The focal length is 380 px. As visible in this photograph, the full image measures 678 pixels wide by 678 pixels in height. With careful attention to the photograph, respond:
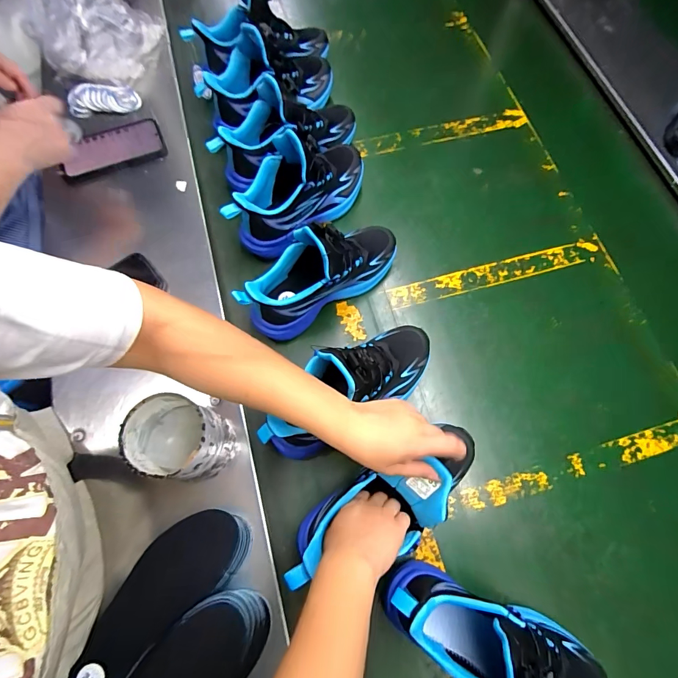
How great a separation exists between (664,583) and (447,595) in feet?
0.968

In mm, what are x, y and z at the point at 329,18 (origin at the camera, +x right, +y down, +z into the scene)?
(-21, -710, 845)

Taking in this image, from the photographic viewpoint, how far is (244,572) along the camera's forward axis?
1.483ft

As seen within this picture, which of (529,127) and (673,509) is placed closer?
(673,509)

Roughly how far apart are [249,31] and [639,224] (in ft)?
2.326

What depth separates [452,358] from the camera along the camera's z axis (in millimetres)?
536

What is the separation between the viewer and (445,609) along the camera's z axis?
1.395 feet

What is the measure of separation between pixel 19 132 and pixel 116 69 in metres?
0.301

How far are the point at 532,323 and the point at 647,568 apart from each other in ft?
1.094

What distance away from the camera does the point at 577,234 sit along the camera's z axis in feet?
2.011

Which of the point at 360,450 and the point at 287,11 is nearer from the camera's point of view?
the point at 360,450

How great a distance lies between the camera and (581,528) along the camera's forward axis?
0.464 metres

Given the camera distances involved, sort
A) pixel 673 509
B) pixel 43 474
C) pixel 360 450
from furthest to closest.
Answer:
pixel 673 509
pixel 360 450
pixel 43 474

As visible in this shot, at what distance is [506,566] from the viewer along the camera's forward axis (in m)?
0.449

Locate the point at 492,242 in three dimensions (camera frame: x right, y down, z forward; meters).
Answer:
(0.250, -0.157, 0.609)

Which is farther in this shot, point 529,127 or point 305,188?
point 529,127

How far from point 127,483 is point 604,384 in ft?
2.225

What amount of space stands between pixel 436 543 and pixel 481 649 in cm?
10.7

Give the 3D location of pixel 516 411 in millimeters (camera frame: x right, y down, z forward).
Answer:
(244, 100, 510)

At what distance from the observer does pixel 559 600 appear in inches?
16.97

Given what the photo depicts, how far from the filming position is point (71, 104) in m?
0.663

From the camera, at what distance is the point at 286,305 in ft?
1.564

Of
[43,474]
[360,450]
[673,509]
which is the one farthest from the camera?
[673,509]
